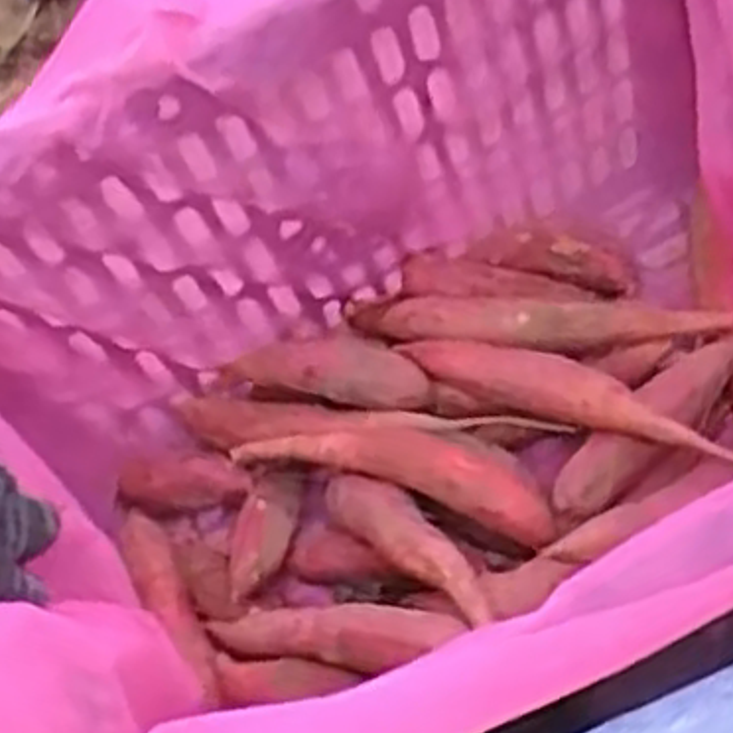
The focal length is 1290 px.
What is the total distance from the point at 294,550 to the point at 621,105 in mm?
331

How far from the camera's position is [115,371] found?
29.79 inches

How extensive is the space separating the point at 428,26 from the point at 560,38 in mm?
91

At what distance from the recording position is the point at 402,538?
670mm

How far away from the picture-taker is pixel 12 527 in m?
0.562

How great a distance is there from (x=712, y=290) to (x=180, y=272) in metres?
0.309

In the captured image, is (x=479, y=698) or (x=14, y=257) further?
(x=14, y=257)

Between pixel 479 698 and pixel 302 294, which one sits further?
pixel 302 294

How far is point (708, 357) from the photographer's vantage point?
72.1 centimetres

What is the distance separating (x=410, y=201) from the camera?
29.90 inches

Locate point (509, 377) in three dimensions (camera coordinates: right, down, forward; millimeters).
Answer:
(80, 6, 716)

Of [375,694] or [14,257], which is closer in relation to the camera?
[375,694]

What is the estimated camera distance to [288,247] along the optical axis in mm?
738

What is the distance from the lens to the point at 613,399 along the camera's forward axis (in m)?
0.681

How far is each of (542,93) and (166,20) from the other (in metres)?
0.222

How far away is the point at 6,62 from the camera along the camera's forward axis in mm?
1632

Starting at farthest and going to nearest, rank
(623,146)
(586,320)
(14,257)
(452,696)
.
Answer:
(623,146) → (586,320) → (14,257) → (452,696)

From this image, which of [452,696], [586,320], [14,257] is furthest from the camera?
[586,320]

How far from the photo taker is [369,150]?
0.700 meters

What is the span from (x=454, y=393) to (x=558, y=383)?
6.4 centimetres

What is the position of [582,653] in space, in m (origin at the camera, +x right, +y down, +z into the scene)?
(0.078, 0.103, 0.455)

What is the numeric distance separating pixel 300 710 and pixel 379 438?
25.6 centimetres

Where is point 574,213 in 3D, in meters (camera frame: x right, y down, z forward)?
(0.138, -0.101, 0.857)
